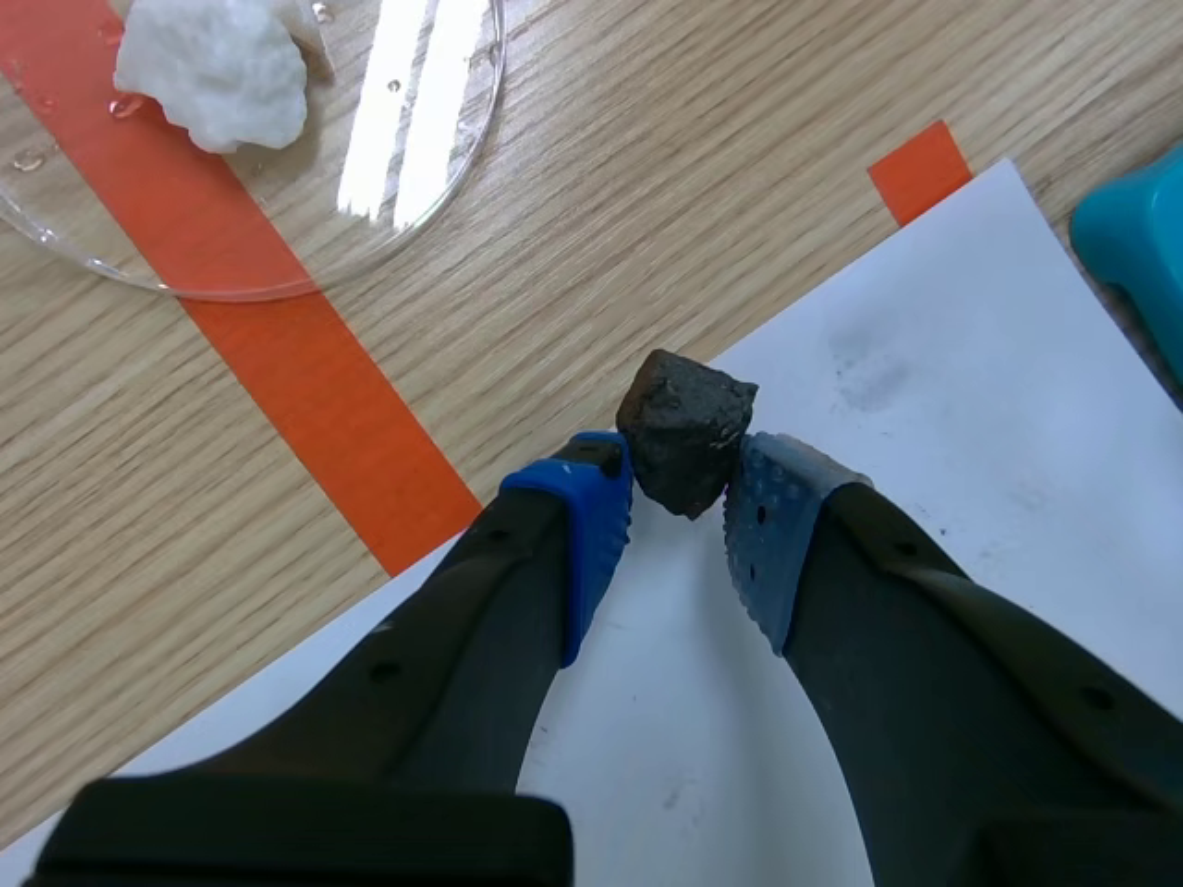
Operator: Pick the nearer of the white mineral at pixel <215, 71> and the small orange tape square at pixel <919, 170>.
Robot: The white mineral is closer.
